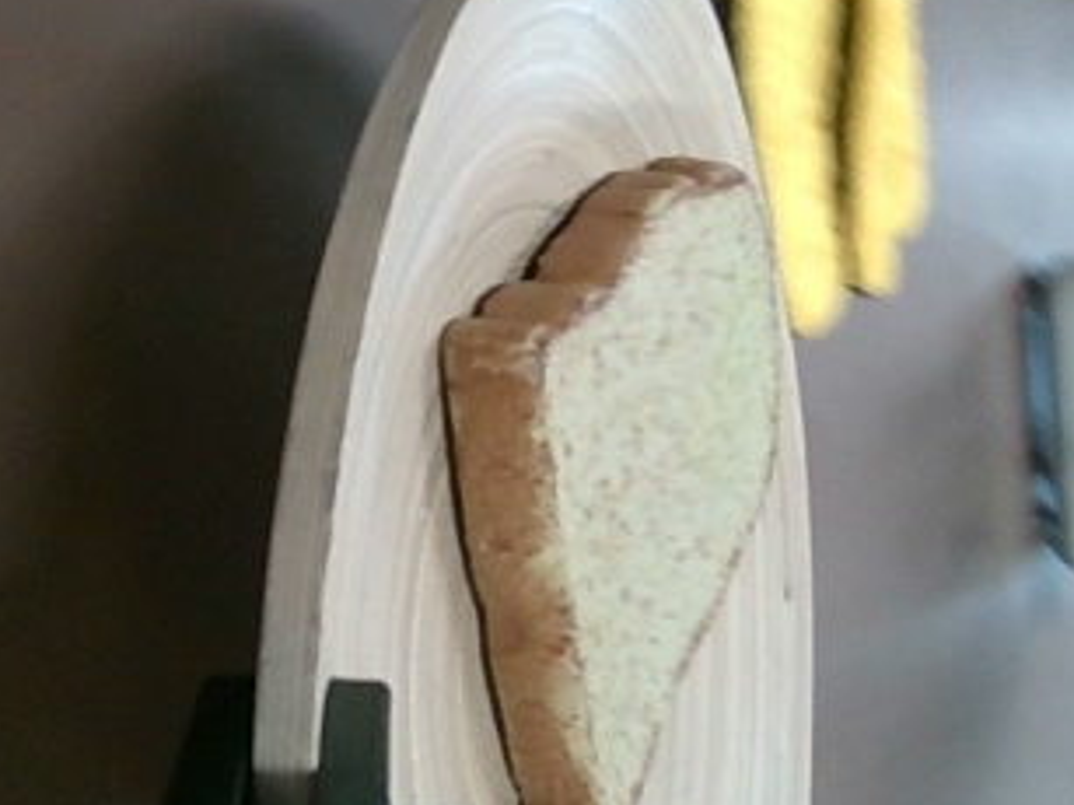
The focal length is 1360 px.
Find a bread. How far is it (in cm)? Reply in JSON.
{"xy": [610, 386], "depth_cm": 24.4}
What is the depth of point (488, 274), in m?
0.241
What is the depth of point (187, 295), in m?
0.271
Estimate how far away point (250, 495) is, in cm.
28.3
